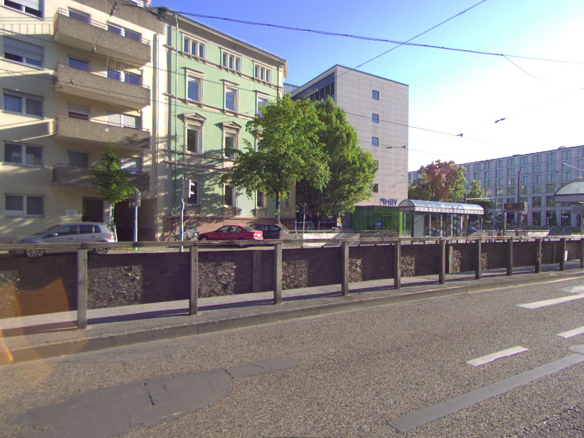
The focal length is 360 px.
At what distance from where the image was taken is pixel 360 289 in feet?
23.7

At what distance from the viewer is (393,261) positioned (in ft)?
24.7

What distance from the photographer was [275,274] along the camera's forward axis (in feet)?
19.9

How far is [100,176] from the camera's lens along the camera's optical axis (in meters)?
20.1

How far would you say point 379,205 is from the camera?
156 ft

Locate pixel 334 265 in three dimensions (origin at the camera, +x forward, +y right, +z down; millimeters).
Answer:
(6810, 800, 853)

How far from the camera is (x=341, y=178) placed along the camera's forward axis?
35.9 m

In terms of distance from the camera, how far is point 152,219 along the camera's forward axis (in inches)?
1014

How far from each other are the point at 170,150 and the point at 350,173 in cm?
1819

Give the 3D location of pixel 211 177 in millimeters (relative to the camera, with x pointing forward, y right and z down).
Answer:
(28974, -6449, -3202)

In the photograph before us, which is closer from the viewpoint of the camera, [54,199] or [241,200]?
[54,199]

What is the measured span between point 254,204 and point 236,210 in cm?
211

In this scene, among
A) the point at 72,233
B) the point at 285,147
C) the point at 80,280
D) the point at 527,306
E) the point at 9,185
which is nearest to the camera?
the point at 80,280

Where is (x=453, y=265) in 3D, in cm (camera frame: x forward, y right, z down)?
(860, 391, 108)

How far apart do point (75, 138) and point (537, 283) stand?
78.3ft

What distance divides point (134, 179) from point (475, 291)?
21455 millimetres

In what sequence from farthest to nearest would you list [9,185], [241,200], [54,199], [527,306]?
[241,200], [54,199], [9,185], [527,306]

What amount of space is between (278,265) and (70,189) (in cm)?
2093

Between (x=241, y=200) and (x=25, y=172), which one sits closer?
(x=25, y=172)

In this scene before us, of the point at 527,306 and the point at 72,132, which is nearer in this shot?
the point at 527,306

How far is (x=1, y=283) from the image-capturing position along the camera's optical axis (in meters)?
4.22

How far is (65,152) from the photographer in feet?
72.8

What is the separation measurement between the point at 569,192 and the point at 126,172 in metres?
23.1
